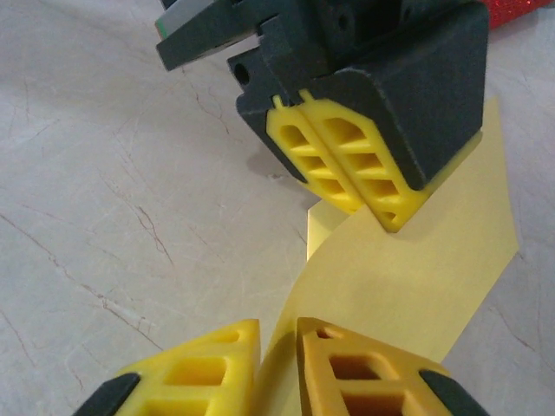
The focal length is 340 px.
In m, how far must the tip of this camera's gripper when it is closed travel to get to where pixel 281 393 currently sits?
0.020

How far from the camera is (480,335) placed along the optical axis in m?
0.176

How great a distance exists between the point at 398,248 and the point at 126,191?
0.126 meters

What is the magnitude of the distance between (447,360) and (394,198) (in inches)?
4.45

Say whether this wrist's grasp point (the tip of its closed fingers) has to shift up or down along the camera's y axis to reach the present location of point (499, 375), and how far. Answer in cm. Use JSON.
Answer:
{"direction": "down", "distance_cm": 4.8}

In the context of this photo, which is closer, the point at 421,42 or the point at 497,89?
the point at 421,42

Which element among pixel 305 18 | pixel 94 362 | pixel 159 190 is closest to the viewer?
pixel 305 18

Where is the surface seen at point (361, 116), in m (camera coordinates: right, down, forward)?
(0.020, -0.021, 0.076)

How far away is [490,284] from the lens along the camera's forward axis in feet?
0.629

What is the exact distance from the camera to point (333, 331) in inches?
3.21

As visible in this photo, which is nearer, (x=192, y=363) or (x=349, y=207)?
(x=192, y=363)

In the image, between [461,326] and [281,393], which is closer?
[281,393]

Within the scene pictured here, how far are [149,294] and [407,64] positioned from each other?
12.7 cm

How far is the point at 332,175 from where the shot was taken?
10.6cm

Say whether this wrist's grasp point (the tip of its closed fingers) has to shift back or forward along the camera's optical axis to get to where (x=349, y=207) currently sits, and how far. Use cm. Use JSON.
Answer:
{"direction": "forward", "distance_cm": 2.5}

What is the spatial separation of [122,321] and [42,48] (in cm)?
15.8

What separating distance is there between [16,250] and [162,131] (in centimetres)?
8.7

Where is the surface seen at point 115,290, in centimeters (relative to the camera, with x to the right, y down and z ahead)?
(-6.6, 3.4, 14.1)

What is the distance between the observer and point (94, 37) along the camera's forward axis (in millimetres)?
200

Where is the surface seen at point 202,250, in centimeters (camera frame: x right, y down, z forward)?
(-3.3, 1.9, 15.8)

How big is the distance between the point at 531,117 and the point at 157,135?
0.301 meters

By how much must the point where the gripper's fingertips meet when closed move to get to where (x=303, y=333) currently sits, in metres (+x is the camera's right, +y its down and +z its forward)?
(0.006, -0.006, -0.012)

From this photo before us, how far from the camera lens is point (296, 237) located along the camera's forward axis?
0.174 metres

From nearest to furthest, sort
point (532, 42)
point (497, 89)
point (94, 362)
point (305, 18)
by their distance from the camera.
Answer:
point (305, 18), point (94, 362), point (497, 89), point (532, 42)

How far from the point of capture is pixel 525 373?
6.81 inches

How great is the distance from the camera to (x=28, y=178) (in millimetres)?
152

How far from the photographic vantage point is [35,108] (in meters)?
0.169
